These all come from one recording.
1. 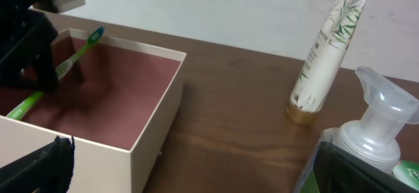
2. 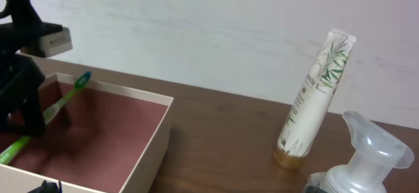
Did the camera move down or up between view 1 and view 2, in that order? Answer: Up
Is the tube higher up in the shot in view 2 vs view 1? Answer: No
